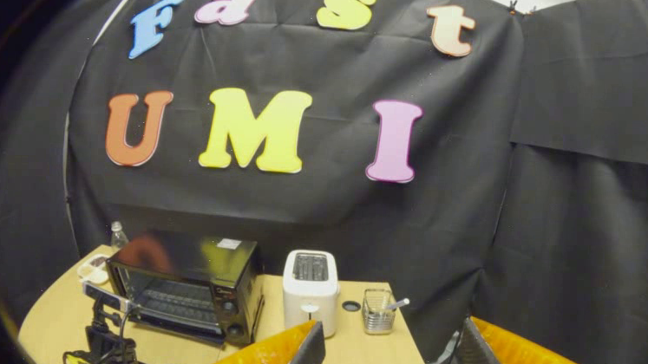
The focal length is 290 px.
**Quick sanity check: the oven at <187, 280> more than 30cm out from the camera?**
yes

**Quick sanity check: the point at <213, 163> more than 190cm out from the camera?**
no

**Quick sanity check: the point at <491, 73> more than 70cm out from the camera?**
yes

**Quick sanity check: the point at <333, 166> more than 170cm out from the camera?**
no

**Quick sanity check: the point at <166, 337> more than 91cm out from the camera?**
no

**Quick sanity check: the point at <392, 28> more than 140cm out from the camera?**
no

